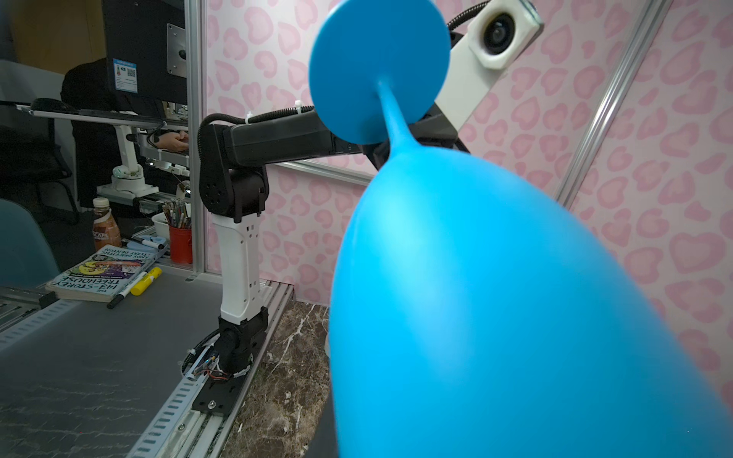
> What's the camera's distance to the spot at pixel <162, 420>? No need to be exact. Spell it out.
Four hundred forty-three millimetres
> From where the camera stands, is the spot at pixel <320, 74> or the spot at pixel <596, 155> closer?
The spot at pixel <320, 74>
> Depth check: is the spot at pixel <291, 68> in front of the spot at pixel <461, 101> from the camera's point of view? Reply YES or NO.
NO
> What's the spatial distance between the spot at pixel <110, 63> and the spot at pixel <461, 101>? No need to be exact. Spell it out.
Eight hundred sixty-nine millimetres
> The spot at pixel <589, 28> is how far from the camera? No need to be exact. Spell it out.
Six hundred fifteen millimetres
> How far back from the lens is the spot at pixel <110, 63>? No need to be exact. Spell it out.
Six hundred twenty-seven millimetres
